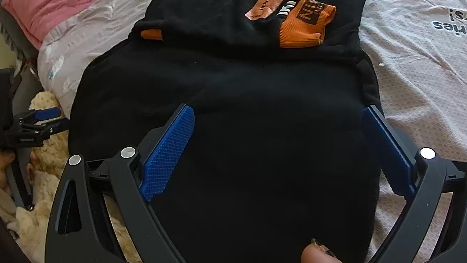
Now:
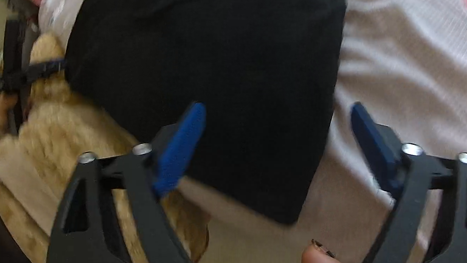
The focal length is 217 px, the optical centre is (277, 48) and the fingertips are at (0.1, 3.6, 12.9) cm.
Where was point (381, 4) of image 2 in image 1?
[418, 113]
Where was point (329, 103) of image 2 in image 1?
[370, 225]
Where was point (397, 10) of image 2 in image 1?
[433, 118]
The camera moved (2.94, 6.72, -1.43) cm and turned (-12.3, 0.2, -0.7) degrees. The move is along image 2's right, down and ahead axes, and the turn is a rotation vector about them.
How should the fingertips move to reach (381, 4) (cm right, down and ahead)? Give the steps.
Same point in image 1: (418, 113)
Lens distortion: too large to triangulate
Depth by eye ~ 18.6 cm
Right of the camera ~ 9.9 cm
Down from the camera ~ -4.2 cm
From the fingertips = (right, down, depth) - fingertips = (9.9, -4.2, 18.6) - (0.1, 3.6, 12.9) = (9.8, -7.8, 5.7) cm
Would closing now pinch that exact spot? no
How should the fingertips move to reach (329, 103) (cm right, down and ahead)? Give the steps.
Same point in image 1: (370, 225)
Lens distortion: too large to triangulate
Depth by eye ~ 14.5 cm
Right of the camera ~ 3.6 cm
Down from the camera ~ 3.8 cm
From the fingertips = (right, down, depth) - fingertips = (3.6, 3.8, 14.5) - (0.1, 3.6, 12.9) = (3.5, 0.2, 1.6) cm
Would closing now pinch that exact spot? maybe
